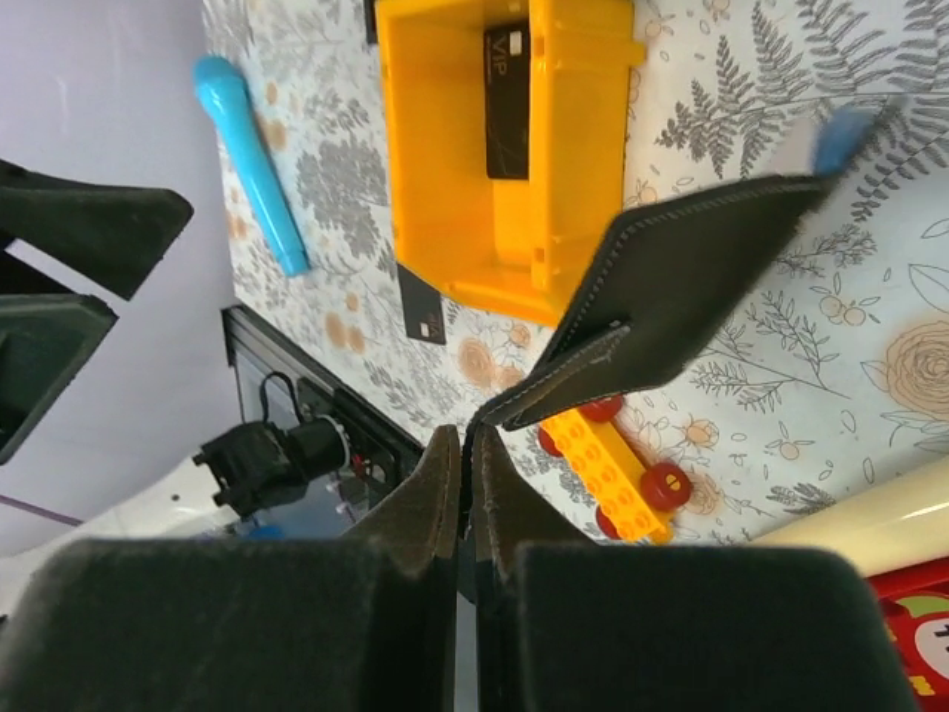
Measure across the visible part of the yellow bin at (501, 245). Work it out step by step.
Physical span ≈ 13.0 cm
Edge pixels: (390, 162), (623, 162)
Apparent span = 623 - 390 = 233 px
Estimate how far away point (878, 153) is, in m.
0.231
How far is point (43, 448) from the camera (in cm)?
73.5
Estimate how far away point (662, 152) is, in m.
0.297
